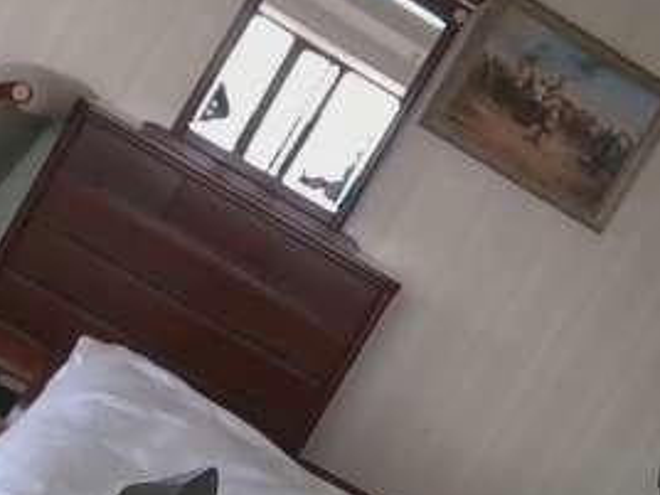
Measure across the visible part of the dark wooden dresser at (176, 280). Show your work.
Real span ≈ 112.6 cm
Edge pixels: (31, 194), (340, 377)
Apparent span = √((340 - 31)² + (377 - 194)²) = 359 px
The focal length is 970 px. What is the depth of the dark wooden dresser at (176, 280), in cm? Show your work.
Distance = focal length × real span / apparent span = 970 × 112.6 / 359 = 304.2 cm
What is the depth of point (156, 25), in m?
3.441
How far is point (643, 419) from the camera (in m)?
3.752
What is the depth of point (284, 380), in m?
3.129
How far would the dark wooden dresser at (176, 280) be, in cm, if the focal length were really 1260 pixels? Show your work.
Distance = focal length × real span / apparent span = 1260 × 112.6 / 359 = 395.2 cm
